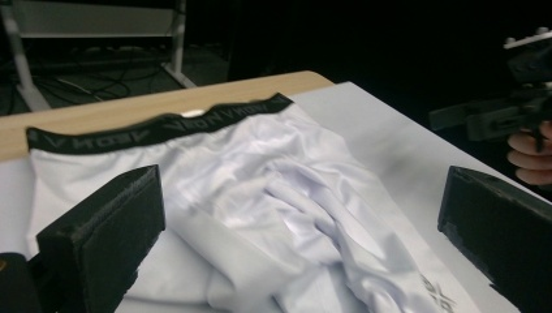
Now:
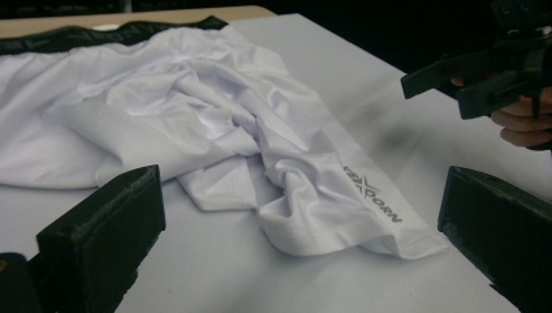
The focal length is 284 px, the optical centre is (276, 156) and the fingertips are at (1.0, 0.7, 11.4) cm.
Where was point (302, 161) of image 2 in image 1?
[388, 281]
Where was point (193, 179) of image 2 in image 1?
[286, 293]
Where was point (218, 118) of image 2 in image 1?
[302, 222]
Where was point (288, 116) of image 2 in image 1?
[359, 213]
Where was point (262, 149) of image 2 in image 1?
[345, 259]
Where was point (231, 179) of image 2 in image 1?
[317, 290]
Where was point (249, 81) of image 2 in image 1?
[324, 177]
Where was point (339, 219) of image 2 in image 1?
out of view
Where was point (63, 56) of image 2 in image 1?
[163, 150]
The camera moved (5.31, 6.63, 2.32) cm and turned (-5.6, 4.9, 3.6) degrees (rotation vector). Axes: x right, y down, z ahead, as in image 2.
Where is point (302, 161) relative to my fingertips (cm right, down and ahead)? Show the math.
Match in image 1: (388, 281)
Lens distortion: small
Corrected for the turn = (388, 281) rotated by (5.6, -4.9, -3.6) degrees = (364, 240)
Parallax in y = 240 - 161 = 79 px
Pixels from centre = 240 - 156 = 84 px
Depth = (focal length × move down - pixels from centre × move ahead) / parallax = (284 × 6.63 - 84 × 2.32) / 79 = (1882.92 - 194.88) / 79 = 1688.04 / 79 = 21.4 cm
Right of the camera = (x - centre x) × depth / focal length = (302 - 276) × 21.4 / 284 = 2.0 cm
Down from the camera = (y - centre y) × depth / focal length = (161 - 156) × 21.4 / 284 = 0.4 cm
Offset = (right, down, depth) - fingertips = (2.0, 0.4, 21.4) - (1.0, 0.7, 11.4) = (1.0, -0.3, 10.0) cm
Is that point where the fingertips would close? no
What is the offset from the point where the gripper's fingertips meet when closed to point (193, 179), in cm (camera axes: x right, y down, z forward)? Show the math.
Match in image 1: (286, 293)
Lens distortion: small
Corrected for the turn = (286, 293) rotated by (5.6, -4.9, -3.6) degrees = (269, 260)
Parallax in y = 260 - 179 = 81 px
Pixels from centre = 260 - 156 = 104 px
Depth = (focal length × move down - pixels from centre × move ahead) / parallax = (284 × 6.63 - 104 × 2.32) / 81 = (1882.92 - 241.28) / 81 = 1641.64 / 81 = 20.3 cm
Right of the camera = (x - centre x) × depth / focal length = (193 - 276) × 20.3 / 284 = -5.9 cm
Down from the camera = (y - centre y) × depth / focal length = (179 - 156) × 20.3 / 284 = 1.6 cm
Offset = (right, down, depth) - fingertips = (-5.9, 1.6, 20.3) - (1.0, 0.7, 11.4) = (-6.9, 0.9, 8.9) cm
Is that point where the fingertips would close? no
